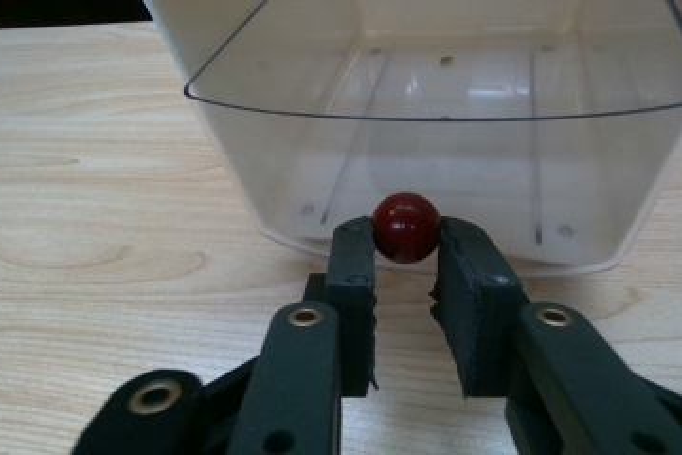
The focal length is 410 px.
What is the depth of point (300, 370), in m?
0.058
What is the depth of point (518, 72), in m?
0.249
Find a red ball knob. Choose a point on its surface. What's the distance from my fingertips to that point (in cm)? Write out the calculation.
Where the fingertips would meet: at (405, 251), depth: about 11.2 cm
Red ball knob: at (404, 215), depth: about 10.2 cm
Forward = object depth - fingertip depth = 10.2 - 11.2 = -1.0 cm
Right of the fingertips: about -0.1 cm
Down from the fingertips: about -0.9 cm
Distance = sqrt(forward^2 + right^2 + down^2) = sqrt((-1.0)^2 + (-0.1)^2 + (-0.9)^2) = 1.3 cm
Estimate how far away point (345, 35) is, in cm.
27.5
